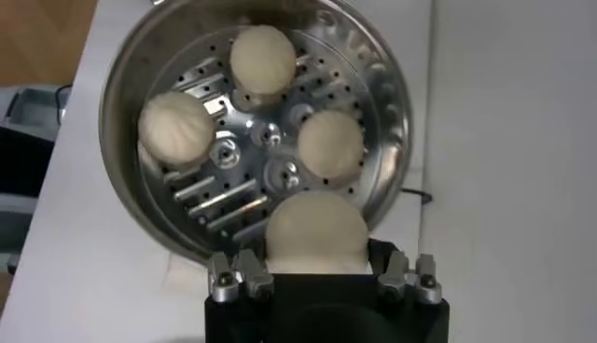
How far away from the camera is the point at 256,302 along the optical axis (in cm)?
14.6

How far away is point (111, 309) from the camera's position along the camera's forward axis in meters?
0.45

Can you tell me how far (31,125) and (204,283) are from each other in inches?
45.32

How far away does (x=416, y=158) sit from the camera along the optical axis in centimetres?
54.1

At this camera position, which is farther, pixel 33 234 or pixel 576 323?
pixel 576 323

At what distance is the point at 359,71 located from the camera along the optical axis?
371 millimetres

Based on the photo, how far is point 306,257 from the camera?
220 millimetres

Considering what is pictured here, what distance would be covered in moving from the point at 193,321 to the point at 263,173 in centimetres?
26.7

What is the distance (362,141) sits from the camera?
339mm

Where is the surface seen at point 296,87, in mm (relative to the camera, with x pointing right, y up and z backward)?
(-7, 106, -373)

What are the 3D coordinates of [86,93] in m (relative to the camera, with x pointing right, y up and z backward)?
(-0.352, 0.133, -0.500)

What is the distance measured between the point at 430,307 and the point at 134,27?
1.083 ft

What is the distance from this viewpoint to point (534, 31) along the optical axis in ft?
2.02

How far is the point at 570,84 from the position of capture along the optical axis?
600 millimetres

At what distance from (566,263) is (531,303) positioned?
0.313ft

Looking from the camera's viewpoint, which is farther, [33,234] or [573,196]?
[573,196]

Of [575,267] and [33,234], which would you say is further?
[575,267]

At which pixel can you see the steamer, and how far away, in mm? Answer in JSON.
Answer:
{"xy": [120, 57], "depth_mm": 285}
